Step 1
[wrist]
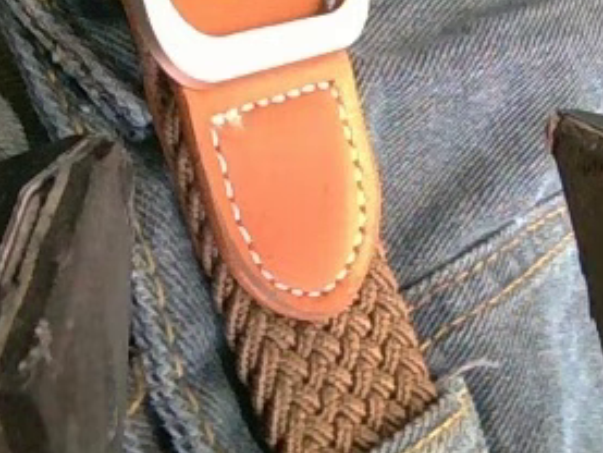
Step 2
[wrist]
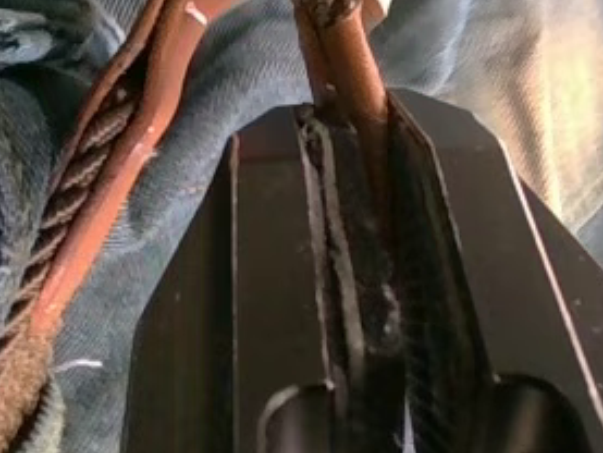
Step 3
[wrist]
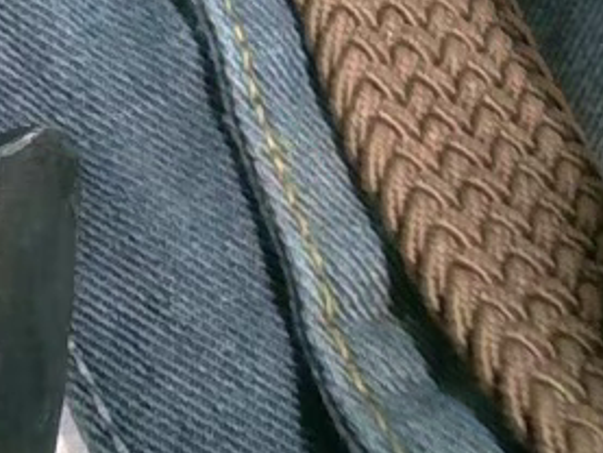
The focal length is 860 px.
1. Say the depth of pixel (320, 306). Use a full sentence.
Pixel (320, 306) appears at a camera distance of 10 centimeters.
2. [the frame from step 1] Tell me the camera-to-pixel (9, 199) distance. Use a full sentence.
Pixel (9, 199) lies at roughly 7 centimeters from the camera.
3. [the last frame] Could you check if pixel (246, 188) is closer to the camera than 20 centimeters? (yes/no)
yes
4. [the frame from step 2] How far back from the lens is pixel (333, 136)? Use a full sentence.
From where the picture was taken, pixel (333, 136) is about 9 centimeters away.
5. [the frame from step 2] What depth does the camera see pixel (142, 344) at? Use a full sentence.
Pixel (142, 344) lies at roughly 6 centimeters from the camera.
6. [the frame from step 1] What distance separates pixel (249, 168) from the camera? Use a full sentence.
In camera coordinates, pixel (249, 168) has a depth of 11 centimeters.
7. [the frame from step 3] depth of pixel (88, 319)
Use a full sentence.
The estimated depth of pixel (88, 319) from the camera is 10 centimeters.
